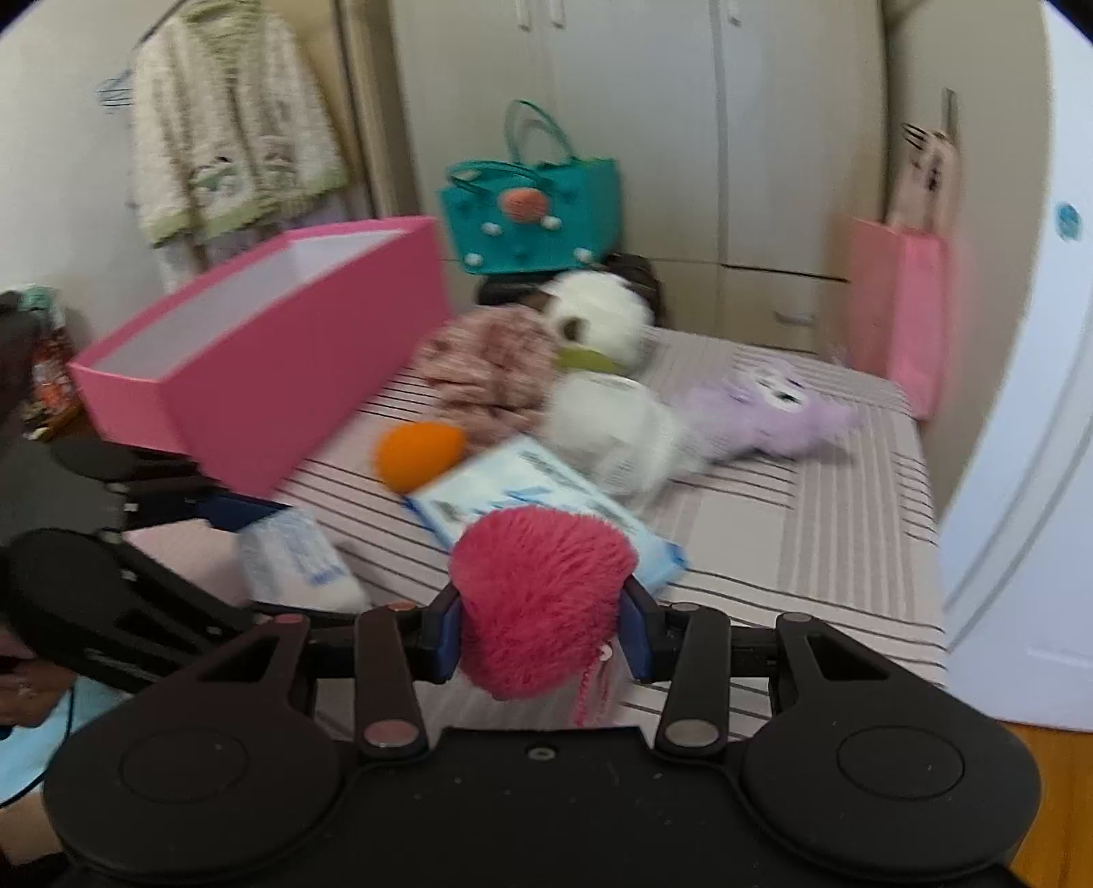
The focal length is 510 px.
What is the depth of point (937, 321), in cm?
50.8
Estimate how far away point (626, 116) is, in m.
0.85
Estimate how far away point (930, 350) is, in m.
0.53
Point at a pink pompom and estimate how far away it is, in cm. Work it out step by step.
Pixel: (537, 574)
Edge pixels: (542, 507), (547, 691)
Apparent span = sqrt((547 - 542)^2 + (691 - 507)^2) = 184 px
True span ≈ 5.0 cm
Depth = focal length * true span / apparent span = 510 * 5.0 / 184 = 13.9 cm
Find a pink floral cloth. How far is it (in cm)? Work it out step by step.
Pixel: (487, 365)
Edge pixels: (468, 313), (515, 432)
Apparent span = sqrt((515 - 468)^2 + (432 - 313)^2) = 128 px
True span ≈ 8.0 cm
Depth = focal length * true span / apparent span = 510 * 8.0 / 128 = 31.9 cm
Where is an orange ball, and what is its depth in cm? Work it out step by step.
Pixel: (411, 454)
Edge pixels: (378, 475), (457, 427)
Apparent span = sqrt((457 - 378)^2 + (475 - 427)^2) = 92 px
True span ≈ 5.1 cm
Depth = focal length * true span / apparent span = 510 * 5.1 / 92 = 28.3 cm
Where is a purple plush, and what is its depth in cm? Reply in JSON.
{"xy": [768, 411], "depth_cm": 27.0}
